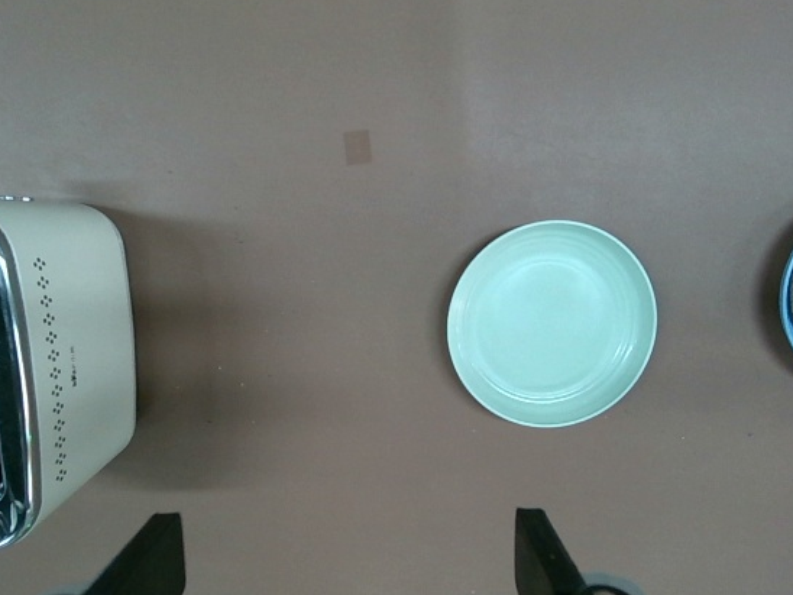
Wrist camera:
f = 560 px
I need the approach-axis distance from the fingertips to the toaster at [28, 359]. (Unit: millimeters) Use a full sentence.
Moving straight along its axis, the tool tip reaches the level of the toaster at [28, 359] after 211 millimeters.
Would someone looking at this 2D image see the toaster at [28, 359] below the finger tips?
No.
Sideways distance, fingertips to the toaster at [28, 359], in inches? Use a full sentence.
The side-to-side move that centers the gripper on the toaster at [28, 359] is 9.1 inches to the left.
